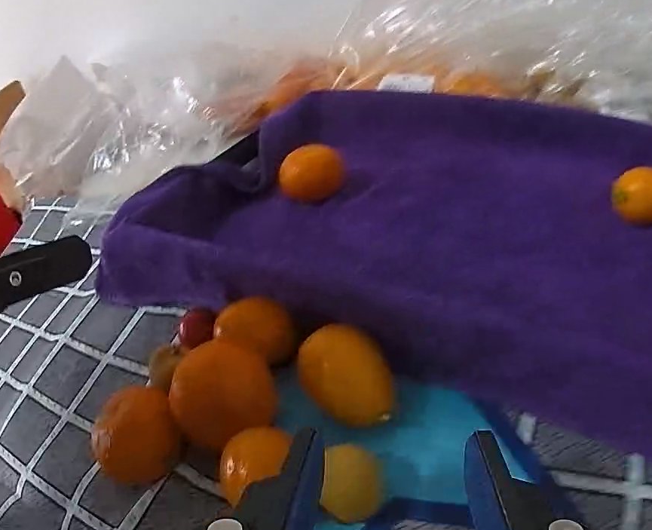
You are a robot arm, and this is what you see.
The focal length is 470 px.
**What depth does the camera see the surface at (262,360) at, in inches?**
roughly 6.7 inches

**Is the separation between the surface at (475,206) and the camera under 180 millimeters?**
no

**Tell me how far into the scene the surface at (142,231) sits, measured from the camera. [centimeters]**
roughly 24.4 centimeters

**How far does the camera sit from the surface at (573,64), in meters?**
roughly 0.307 meters

